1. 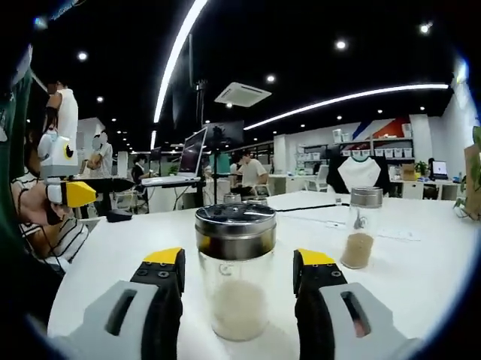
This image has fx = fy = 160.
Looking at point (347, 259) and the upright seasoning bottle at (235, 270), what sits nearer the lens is the upright seasoning bottle at (235, 270).
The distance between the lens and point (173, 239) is 31.7 cm.
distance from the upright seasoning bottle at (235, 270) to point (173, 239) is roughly 28.8 cm
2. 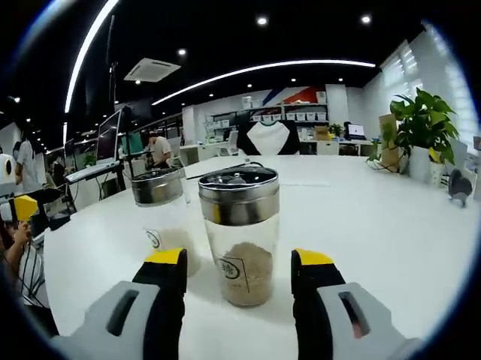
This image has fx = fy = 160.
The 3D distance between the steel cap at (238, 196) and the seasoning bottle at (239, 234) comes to 2.4 cm.
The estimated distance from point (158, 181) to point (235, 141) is 323.1 cm.
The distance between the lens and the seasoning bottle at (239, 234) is 9.0 cm.
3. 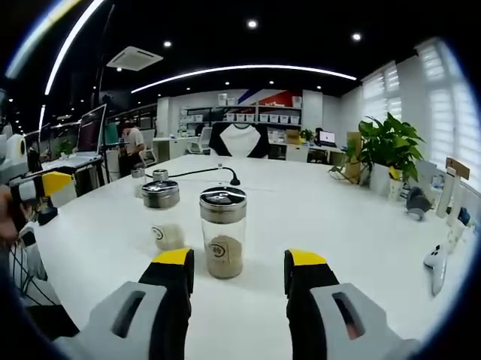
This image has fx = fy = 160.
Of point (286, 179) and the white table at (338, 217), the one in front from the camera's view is the white table at (338, 217).
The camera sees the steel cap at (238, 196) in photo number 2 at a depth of 8.3 cm.
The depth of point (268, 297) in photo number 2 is 11.8 cm.
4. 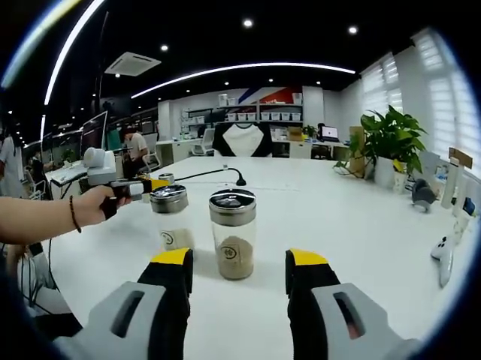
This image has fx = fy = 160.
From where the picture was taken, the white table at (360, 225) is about 27.8 cm away.
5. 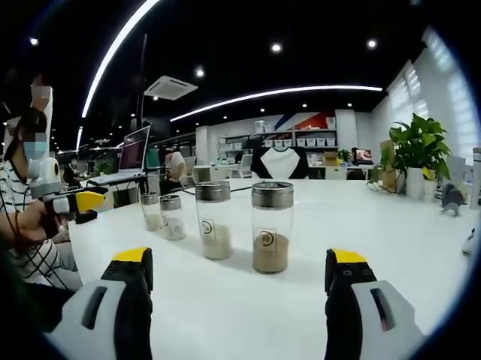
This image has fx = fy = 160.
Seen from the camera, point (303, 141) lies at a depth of 462.9 cm.
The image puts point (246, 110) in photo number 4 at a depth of 492.1 cm.
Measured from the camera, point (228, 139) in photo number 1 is 202.9 cm away.
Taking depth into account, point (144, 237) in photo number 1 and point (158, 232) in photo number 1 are 5.3 cm apart.
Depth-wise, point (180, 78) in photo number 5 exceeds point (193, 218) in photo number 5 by 224.6 cm.
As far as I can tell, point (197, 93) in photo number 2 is 539.9 cm from the camera.
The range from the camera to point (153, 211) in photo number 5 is 32.7 cm.
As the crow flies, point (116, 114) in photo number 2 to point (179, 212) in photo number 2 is 72.2 cm.
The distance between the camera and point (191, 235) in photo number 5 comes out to 31.9 cm.
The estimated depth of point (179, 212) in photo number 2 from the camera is 14.3 cm.
